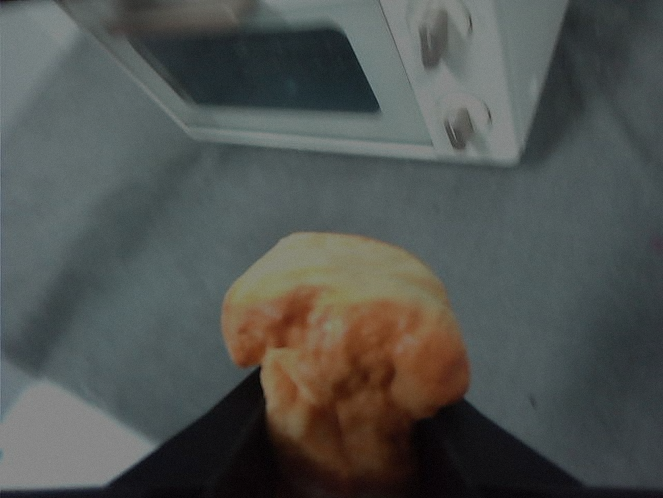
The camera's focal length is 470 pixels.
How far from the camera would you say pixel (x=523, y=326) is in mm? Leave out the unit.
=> 320
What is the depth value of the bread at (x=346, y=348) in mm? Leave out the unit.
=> 77
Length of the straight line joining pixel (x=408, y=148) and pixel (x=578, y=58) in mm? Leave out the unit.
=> 166
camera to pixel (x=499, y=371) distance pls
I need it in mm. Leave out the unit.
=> 313
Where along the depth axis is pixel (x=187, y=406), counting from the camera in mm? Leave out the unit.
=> 399
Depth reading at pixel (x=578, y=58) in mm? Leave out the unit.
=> 399
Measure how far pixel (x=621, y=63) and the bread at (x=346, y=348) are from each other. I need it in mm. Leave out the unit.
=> 414
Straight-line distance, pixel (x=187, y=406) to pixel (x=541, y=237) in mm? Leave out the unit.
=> 317
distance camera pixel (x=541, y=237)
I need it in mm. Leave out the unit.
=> 343
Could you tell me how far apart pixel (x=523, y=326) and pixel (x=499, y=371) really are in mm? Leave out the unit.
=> 35
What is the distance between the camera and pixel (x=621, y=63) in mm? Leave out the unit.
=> 380
